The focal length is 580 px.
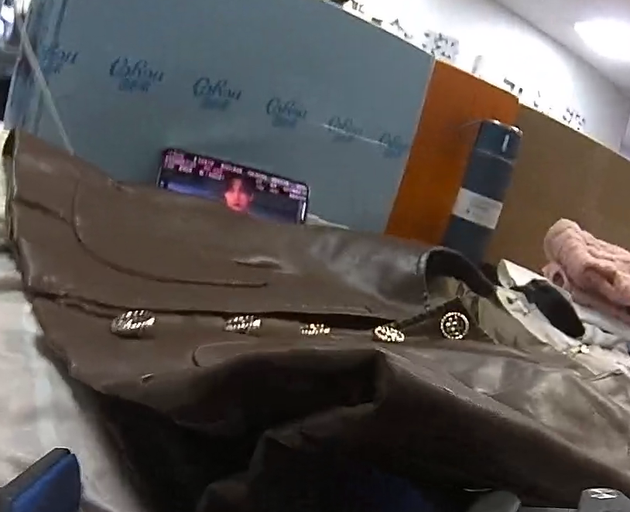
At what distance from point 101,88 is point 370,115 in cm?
30.4

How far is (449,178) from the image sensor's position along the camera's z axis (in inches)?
31.08

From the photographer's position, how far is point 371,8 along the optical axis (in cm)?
424.8

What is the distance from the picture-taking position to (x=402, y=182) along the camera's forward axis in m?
0.772

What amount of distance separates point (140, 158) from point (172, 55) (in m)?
0.097

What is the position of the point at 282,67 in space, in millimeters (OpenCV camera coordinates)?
(-28, -186, 547)

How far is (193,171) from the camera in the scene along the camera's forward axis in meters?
0.518

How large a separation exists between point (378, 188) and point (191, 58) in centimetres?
28.2

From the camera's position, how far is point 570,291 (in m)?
0.639

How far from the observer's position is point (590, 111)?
5388 millimetres

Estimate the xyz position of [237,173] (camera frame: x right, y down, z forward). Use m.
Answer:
(-0.072, -0.079, 0.545)

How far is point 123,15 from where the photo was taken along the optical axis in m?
0.436

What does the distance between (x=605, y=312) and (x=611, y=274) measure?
0.161 feet

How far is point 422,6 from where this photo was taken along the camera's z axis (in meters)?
4.406

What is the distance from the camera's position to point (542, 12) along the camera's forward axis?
4.463 metres

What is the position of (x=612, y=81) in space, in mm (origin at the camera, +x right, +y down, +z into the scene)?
(3224, -1906, 5411)
